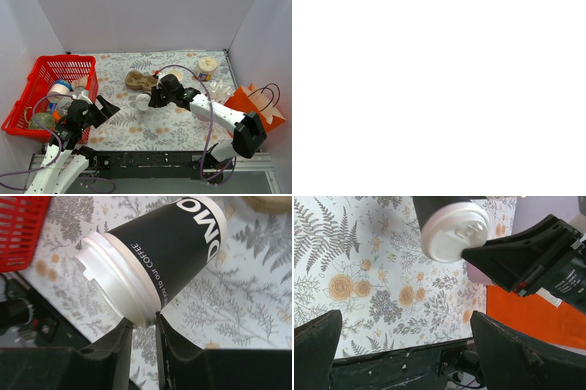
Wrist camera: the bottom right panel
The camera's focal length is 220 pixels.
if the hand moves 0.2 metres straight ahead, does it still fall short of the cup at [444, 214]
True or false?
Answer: False
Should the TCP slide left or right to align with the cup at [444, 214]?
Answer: Right!
